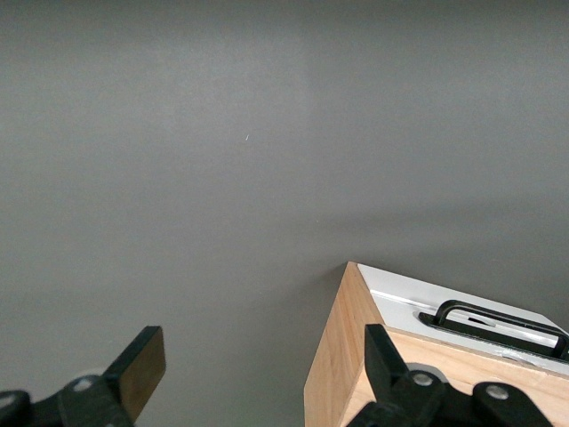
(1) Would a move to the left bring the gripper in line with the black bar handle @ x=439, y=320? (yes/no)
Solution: no
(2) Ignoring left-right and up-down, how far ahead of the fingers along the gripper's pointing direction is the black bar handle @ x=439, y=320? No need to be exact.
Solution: ~9 in
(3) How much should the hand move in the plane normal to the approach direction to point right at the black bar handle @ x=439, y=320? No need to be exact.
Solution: 8 in to the right / 3 in down
